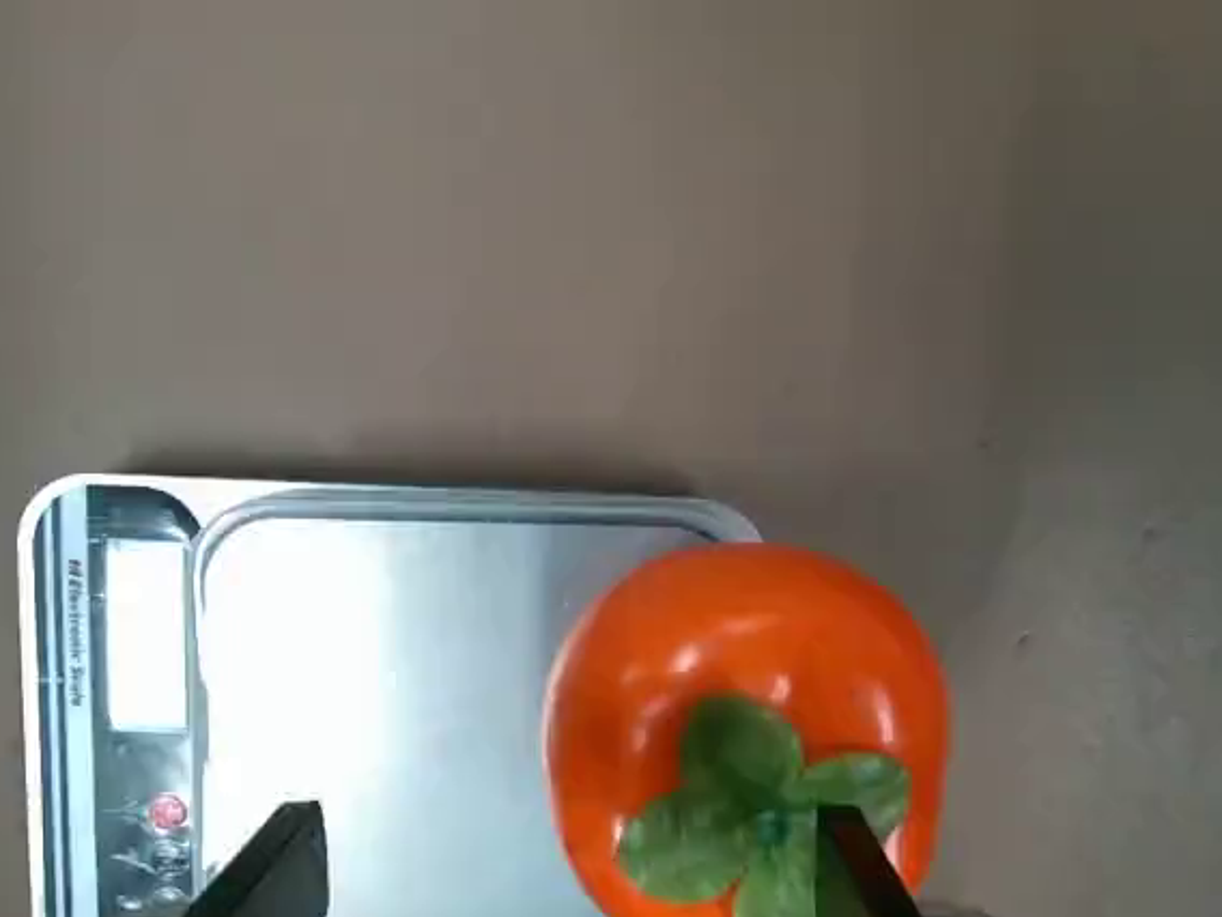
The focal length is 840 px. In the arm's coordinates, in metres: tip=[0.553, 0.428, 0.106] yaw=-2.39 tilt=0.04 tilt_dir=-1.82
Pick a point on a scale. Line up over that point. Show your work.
Scale: at (392, 743)
Where the gripper would land: (577, 801)
Gap right in the image ≈ -0.051 m
Gap up in the image ≈ -0.010 m (as if seen from straight overhead; perspective puts the point's pixel above the landing spot)
Image right, in the arm's axes = (cos(yaw), sin(yaw)) = (cos(-2.39), sin(-2.39)) = (-0.731, -0.683)
Image up, in the arm's axes = (-sin(yaw), cos(yaw)) = (0.683, -0.731)
Move = gap right × image right + gap up × image up = -0.051 × (-0.731, -0.683) + (-0.010) × (0.683, -0.731) = (0.030, 0.042) m
New position = tip + move = (0.553, 0.428) + (0.030, 0.042) = (0.583, 0.470) m
Distance to move = √(0.030² + 0.042²) = 0.052 m
Already lined up (within 0.02 m)? 0.052 ≥ 0.02, so no
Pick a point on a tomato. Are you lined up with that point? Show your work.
Tomato: at (747, 743)
Where the gripper would land: (577, 801)
Gap right in the image ≈ 0.031 m
Gap up in the image ≈ 0.015 m
Image right, in the arm's axes = (cos(yaw), sin(yaw)) = (cos(-2.39), sin(-2.39)) = (-0.731, -0.683)
Image up, in the arm's axes = (-sin(yaw), cos(yaw)) = (0.683, -0.731)
Move = gap right × image right + gap up × image up = 0.031 × (-0.731, -0.683) + 0.015 × (0.683, -0.731) = (-0.012, -0.032) m
New position = tip + move = (0.553, 0.428) + (-0.012, -0.032) = (0.541, 0.396) m
Distance to move = √((-0.012)² + (-0.032)²) = 0.034 m
Lined up (within 0.02 m)? 0.034 ≥ 0.02, so no
